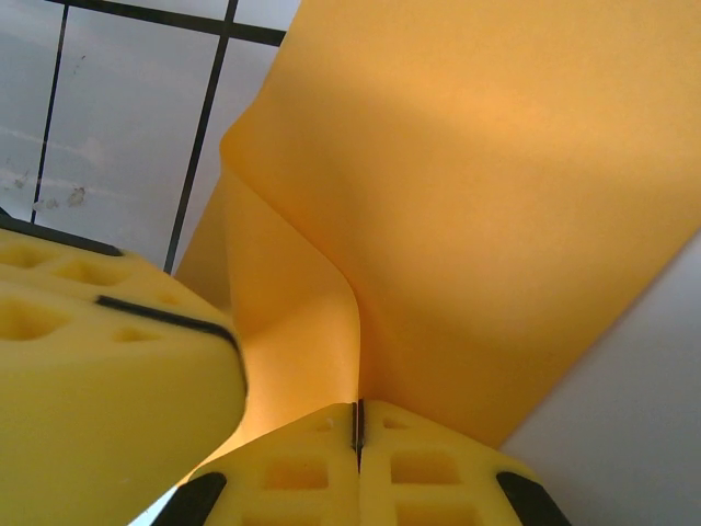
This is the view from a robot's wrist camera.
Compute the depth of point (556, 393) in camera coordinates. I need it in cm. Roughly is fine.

7 centimeters

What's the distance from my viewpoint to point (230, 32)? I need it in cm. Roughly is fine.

12 centimeters

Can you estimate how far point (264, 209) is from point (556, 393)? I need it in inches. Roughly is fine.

3 inches

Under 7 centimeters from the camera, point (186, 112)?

nope

